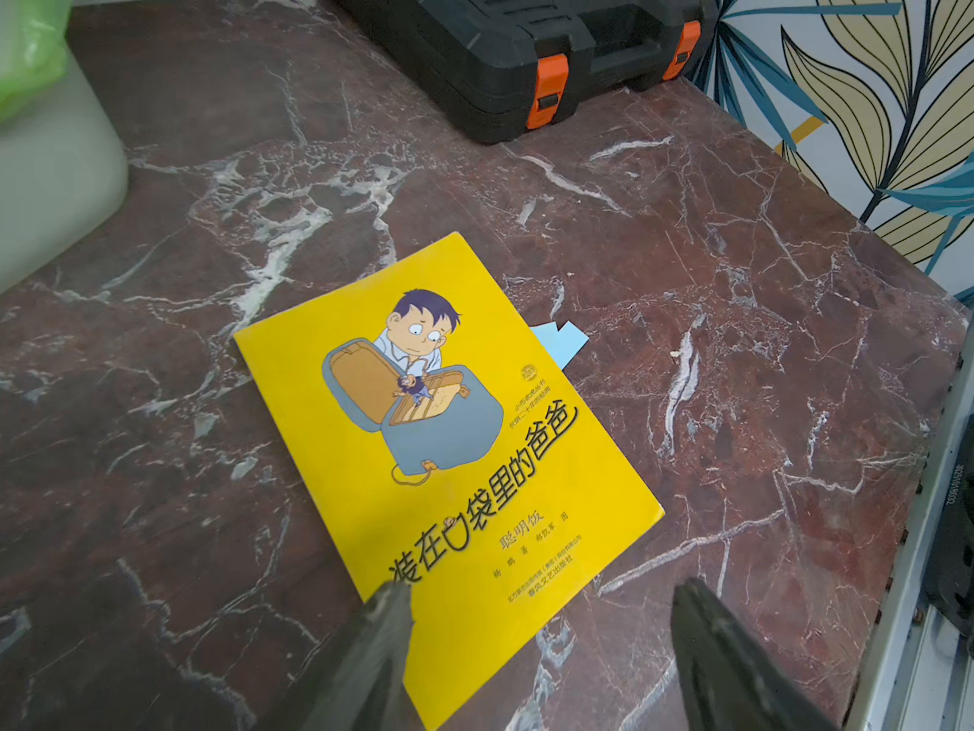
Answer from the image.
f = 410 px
1. Looking down the gripper's axis, how far ahead of the tips is the yellow cover at 482,496 in mm?
102 mm.
2. From the wrist camera view, is the yellow cover at 482,496 on the gripper's left side?
Yes.
